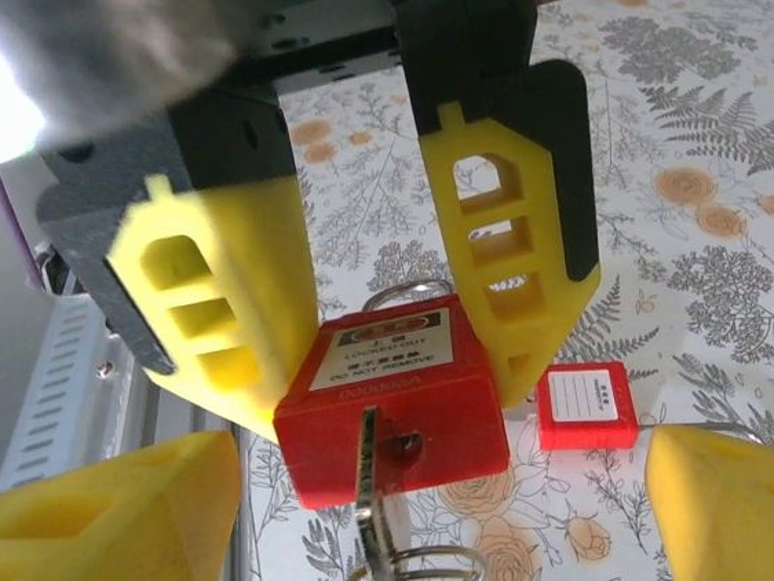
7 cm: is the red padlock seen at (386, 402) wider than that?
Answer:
No.
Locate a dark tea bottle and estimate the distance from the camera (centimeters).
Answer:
Can't see any dark tea bottle.
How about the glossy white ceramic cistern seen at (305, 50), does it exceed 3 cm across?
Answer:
No glossy white ceramic cistern visible.
